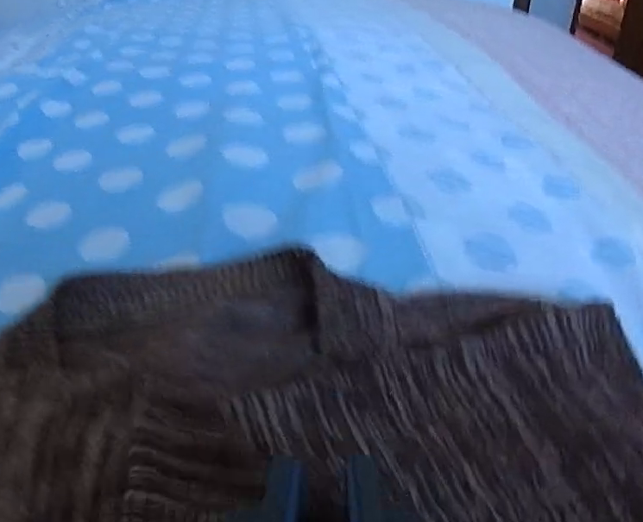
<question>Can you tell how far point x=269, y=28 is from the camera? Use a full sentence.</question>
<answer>Seen from the camera, point x=269, y=28 lies at a depth of 66.9 cm.</answer>
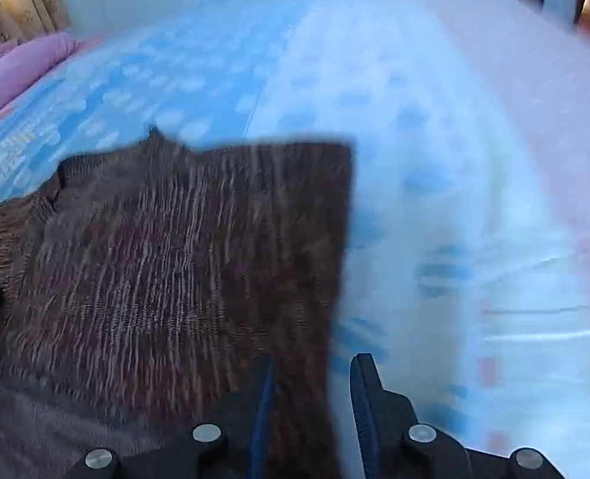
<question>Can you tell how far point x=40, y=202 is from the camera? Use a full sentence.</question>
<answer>Seen from the camera, point x=40, y=202 lies at a depth of 27.1 cm.</answer>
